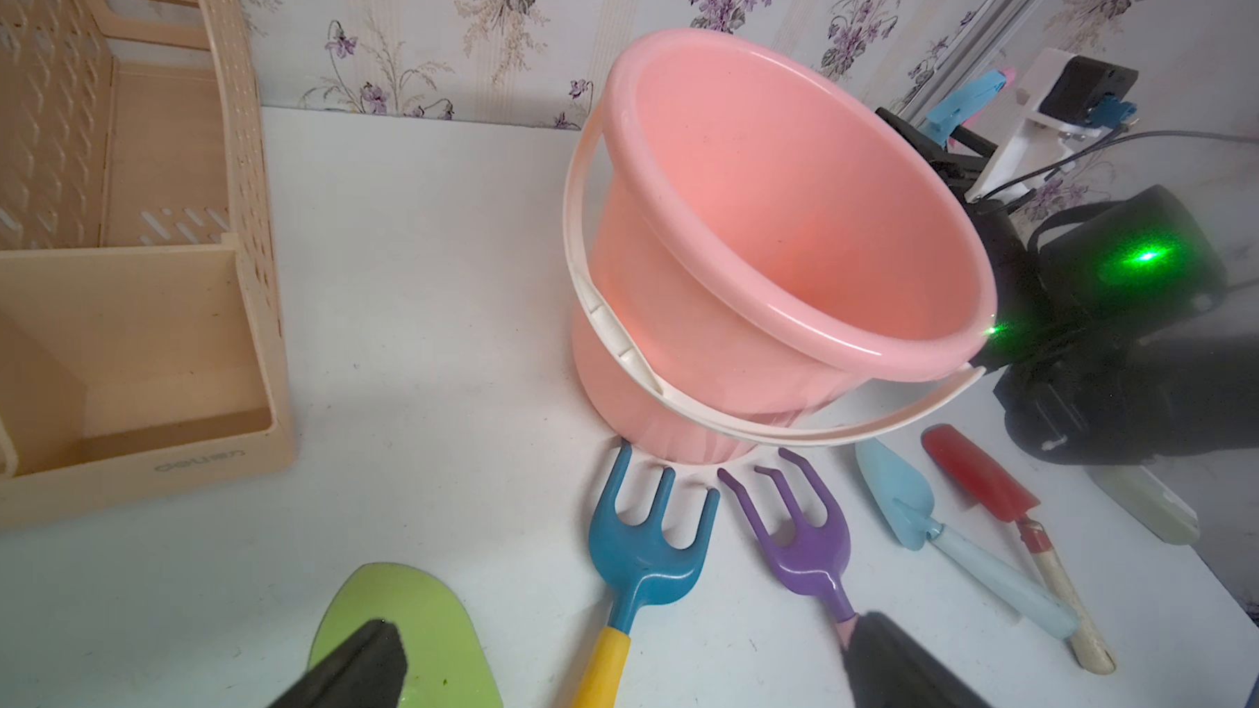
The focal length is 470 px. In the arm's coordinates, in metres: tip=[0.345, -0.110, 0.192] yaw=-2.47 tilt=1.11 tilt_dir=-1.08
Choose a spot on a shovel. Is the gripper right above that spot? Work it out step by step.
Shovel: pixel (898, 486)
Spot straight below the gripper: (506, 686)
Error right in the picture ~ 0.298 m
Error up in the picture ~ 0.134 m
Picture right, in the arm's axes = (cos(yaw), sin(yaw)) = (cos(-2.47), sin(-2.47)) = (-0.783, -0.622)
Picture up, in the arm's axes = (-sin(yaw), cos(yaw)) = (0.622, -0.783)
Move = error right * picture right + error up * picture up = 0.298 * (-0.783, -0.622) + 0.134 * (0.622, -0.783) = (-0.150, -0.290) m
Goal = tip + move = (0.345, -0.110) + (-0.150, -0.290) = (0.195, -0.400) m
Distance to move = sqrt((-0.150)**2 + (-0.290)**2) = 0.326 m
Lined up (within 0.02 m)? 0.326 >= 0.02, so no
